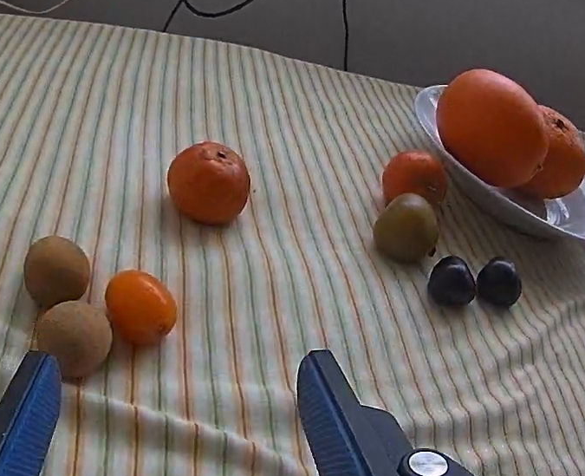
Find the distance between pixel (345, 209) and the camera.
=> approx. 290 millimetres
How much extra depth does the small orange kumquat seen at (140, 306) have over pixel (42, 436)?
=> approx. 85 millimetres
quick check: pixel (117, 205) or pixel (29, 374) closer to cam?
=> pixel (29, 374)
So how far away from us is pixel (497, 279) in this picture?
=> approx. 255 millimetres
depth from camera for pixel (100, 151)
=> approx. 263 millimetres
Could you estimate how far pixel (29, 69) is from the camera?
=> approx. 307 millimetres
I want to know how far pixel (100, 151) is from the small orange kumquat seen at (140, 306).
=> approx. 120 millimetres
